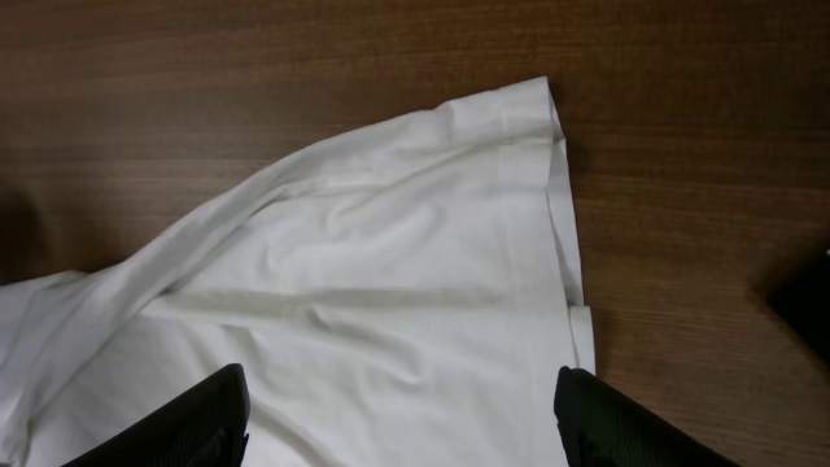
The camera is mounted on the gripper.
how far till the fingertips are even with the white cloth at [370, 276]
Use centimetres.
14.6 cm

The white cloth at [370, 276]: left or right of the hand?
left

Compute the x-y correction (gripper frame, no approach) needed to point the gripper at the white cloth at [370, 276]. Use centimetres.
2.5 cm left, then 5.8 cm down

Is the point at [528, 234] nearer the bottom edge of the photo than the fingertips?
no

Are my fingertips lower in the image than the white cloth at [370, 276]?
yes

